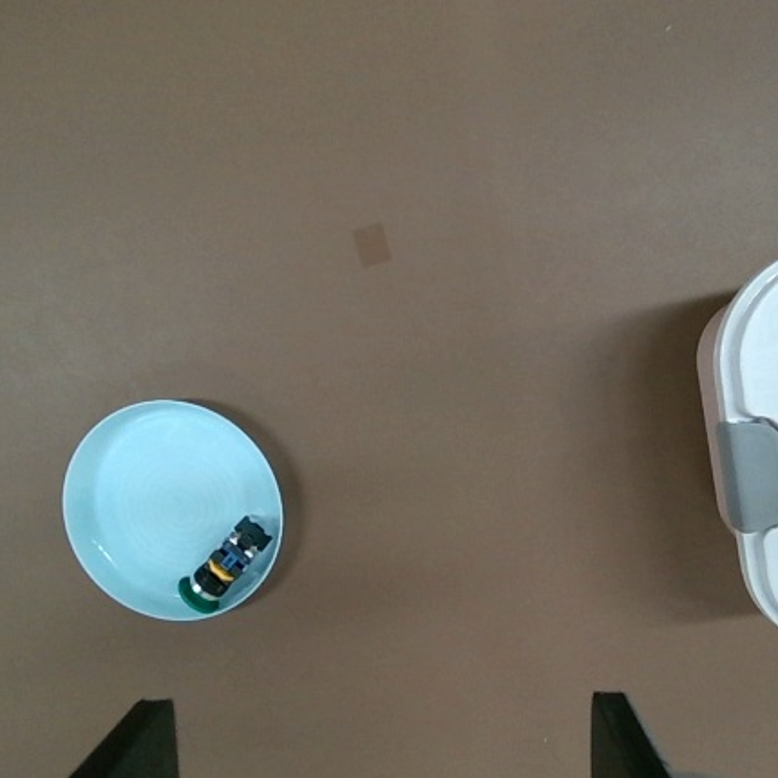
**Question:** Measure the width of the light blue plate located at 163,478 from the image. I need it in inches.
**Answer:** 7.3 in

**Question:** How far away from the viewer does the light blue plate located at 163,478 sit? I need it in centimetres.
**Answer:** 58.3 cm

